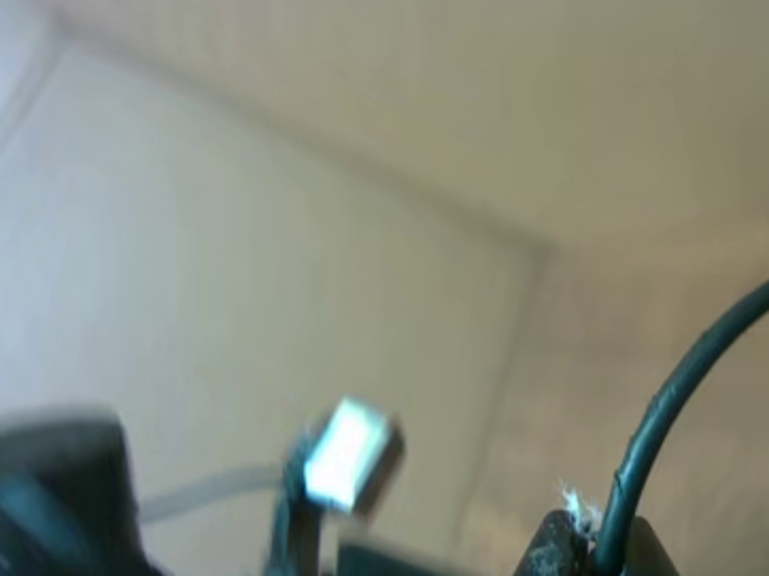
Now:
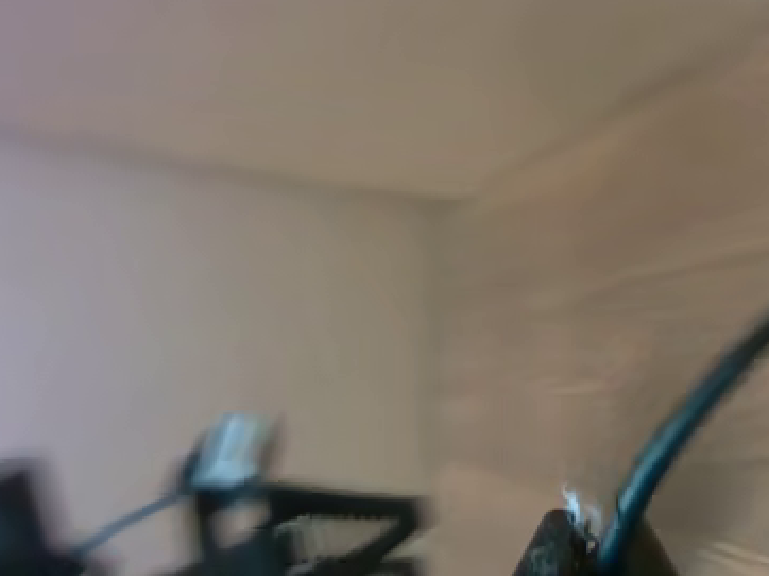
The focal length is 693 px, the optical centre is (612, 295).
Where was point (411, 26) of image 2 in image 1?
[599, 78]
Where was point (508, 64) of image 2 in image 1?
[674, 135]
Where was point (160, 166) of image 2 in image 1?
[299, 134]
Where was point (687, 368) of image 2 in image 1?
out of view
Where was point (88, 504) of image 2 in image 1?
[134, 434]
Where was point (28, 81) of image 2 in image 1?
[221, 31]
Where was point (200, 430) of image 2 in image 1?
[257, 392]
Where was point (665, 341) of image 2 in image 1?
[756, 448]
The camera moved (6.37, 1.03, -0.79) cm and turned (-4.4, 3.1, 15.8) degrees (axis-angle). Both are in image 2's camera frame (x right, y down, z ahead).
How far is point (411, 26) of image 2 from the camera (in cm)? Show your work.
Match in image 1: (599, 78)
Lens distortion: small
Without the rotation = (599, 78) rotated by (4.4, -3.1, -15.8) degrees = (493, 35)
Disparity in x = 493 - 411 = 82 px
Pixels from centre = 493 - 612 = -119 px
Depth = (focal length · move right - pixels from centre · move ahead) / disparity = (693 · 6.37 - (-119) · (-0.79)) / 82 = (4414.41 - 94.01) / 82 = 4320.4 / 82 = 52.7 cm
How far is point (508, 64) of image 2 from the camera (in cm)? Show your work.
Match in image 1: (674, 135)
Lens distortion: small
Without the rotation = (674, 135) rotated by (4.4, -3.1, -15.8) degrees = (584, 73)
Disparity in x = 584 - 508 = 76 px
Pixels from centre = 584 - 612 = -28 px
Depth = (focal length · move right - pixels from centre · move ahead) / disparity = (693 · 6.37 - (-28) · (-0.79)) / 76 = (4414.41 - 22.12) / 76 = 4392.29 / 76 = 57.8 cm
